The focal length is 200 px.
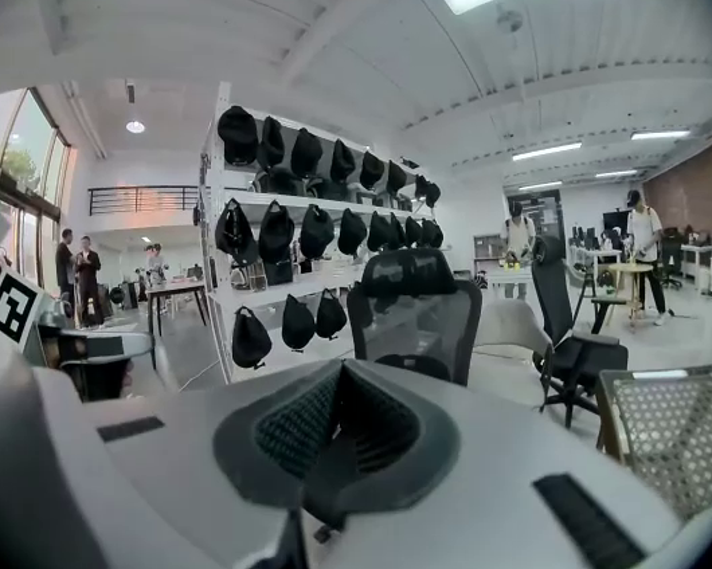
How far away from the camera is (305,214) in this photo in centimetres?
92.6

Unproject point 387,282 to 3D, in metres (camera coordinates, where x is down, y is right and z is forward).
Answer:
(-0.007, 0.123, 0.790)

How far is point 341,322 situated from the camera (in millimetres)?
984

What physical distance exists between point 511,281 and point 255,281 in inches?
96.88

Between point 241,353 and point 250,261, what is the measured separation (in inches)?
13.78

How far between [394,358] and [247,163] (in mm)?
1010

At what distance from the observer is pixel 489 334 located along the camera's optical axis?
3.691 ft

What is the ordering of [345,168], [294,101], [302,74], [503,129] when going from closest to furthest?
[345,168] < [302,74] < [294,101] < [503,129]

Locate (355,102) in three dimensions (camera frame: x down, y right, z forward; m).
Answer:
(-2.115, 0.020, 1.829)

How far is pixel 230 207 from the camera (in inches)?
25.74

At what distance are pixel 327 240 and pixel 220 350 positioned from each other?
1086 mm

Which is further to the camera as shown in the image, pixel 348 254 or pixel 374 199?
pixel 374 199

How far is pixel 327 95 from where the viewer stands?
163.0 centimetres

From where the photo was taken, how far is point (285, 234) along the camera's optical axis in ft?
2.62

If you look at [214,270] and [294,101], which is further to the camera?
[294,101]

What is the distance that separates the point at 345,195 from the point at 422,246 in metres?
0.86

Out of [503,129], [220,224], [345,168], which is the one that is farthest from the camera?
[503,129]

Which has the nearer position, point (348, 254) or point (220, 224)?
point (220, 224)

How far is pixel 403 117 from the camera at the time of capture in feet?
7.21

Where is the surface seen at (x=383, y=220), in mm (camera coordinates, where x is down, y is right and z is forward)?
(-402, 178, 1240)

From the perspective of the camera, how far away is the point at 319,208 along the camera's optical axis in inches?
37.30

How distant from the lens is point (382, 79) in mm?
1487

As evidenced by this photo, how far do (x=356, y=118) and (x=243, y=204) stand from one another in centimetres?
218.1
